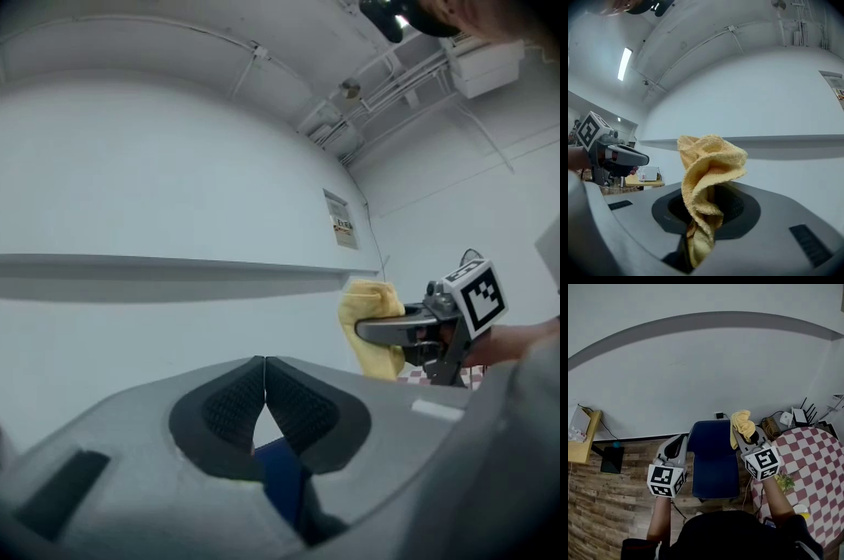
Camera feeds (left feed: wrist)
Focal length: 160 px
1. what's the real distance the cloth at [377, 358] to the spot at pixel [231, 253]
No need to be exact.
61 centimetres
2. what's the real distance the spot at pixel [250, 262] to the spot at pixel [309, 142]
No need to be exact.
163 centimetres
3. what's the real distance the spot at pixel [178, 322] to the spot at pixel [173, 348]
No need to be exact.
11 centimetres
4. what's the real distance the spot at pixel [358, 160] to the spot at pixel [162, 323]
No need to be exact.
263 centimetres
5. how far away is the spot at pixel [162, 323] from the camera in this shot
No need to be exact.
56 centimetres
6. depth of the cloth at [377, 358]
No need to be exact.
19 centimetres
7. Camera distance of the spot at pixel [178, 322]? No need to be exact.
60 centimetres
